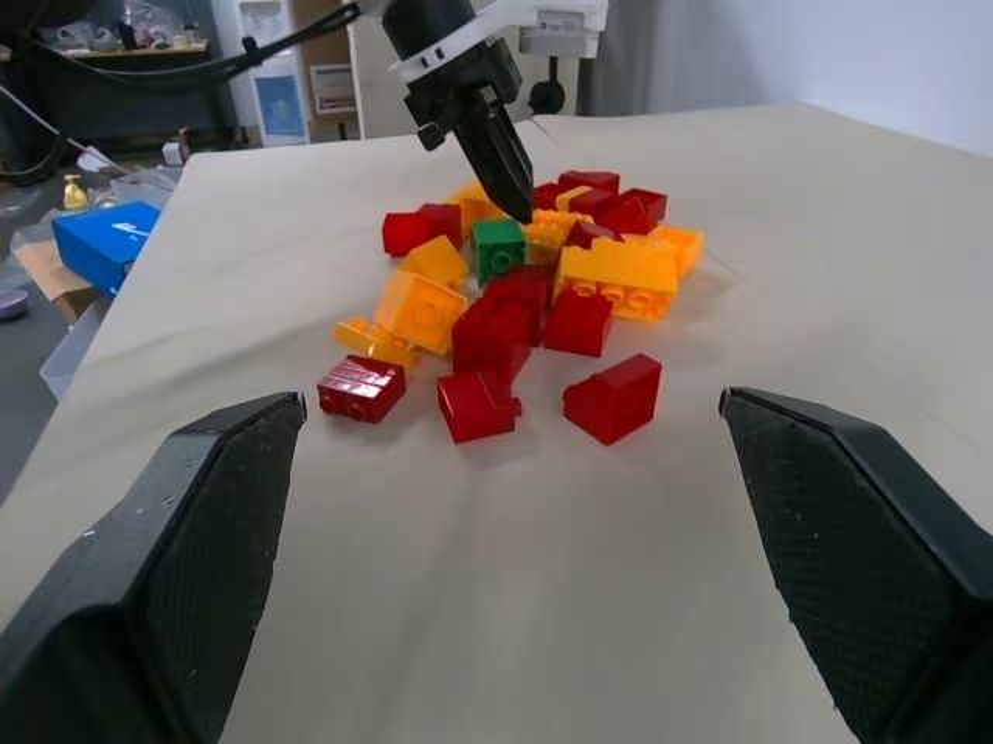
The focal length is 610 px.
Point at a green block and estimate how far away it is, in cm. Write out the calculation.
Pixel: (498, 241)
Edge pixels: (475, 254), (525, 250)
Size in the image = sqrt((525 - 475)**2 + (254 - 250)**2) = 50 px
Actual size ~ 3.1 cm
Depth = focal length * actual size / size in the image = 610 * 3.1 / 50 = 37.8 cm
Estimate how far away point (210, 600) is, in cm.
6.7
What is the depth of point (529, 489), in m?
0.24
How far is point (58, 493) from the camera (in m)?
0.25
